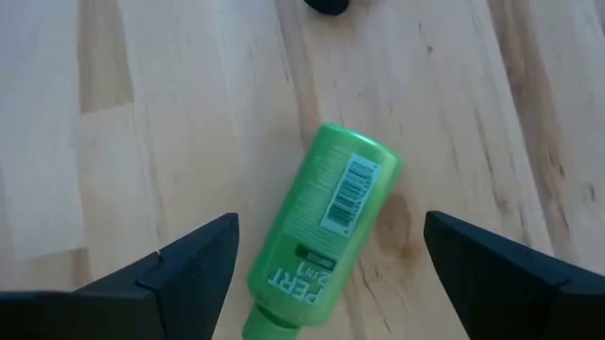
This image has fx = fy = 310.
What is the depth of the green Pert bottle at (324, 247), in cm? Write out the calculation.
Physical size ≈ 3.5 cm
Opposite edges: (273, 223), (355, 262)
Size in the image = sqrt((355 - 273)^2 + (262 - 223)^2) = 91 px
Depth = focal length * physical size / size in the image = 310 * 3.5 / 91 = 11.9 cm
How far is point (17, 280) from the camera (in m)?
0.156
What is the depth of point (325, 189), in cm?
11.6
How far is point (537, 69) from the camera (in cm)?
13.6
